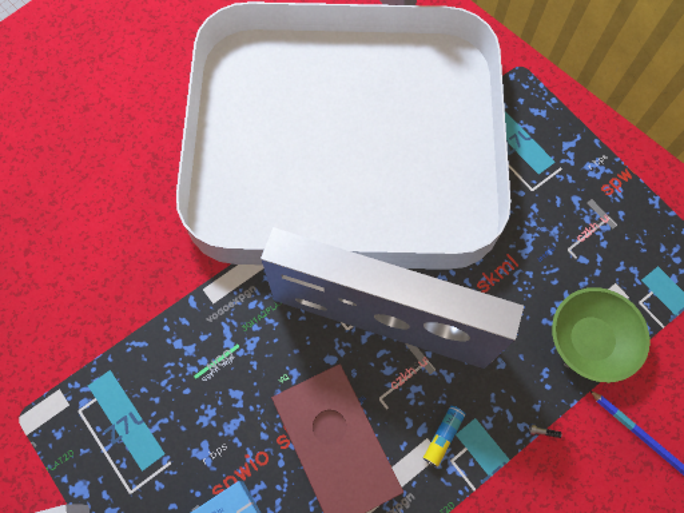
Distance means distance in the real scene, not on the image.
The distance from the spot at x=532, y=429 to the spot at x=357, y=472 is 15.0 cm.
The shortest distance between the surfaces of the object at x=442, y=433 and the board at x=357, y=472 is 2.7 cm.
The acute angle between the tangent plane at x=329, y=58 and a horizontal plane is 0 degrees.
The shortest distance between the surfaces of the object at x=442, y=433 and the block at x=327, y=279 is 4.1 cm.
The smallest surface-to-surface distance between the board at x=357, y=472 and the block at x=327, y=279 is 3.7 cm.
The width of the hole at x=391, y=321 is 3.0 cm.
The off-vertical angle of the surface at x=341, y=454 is 90 degrees.
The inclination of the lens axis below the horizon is 70 degrees.
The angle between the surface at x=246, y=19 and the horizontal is 90 degrees.
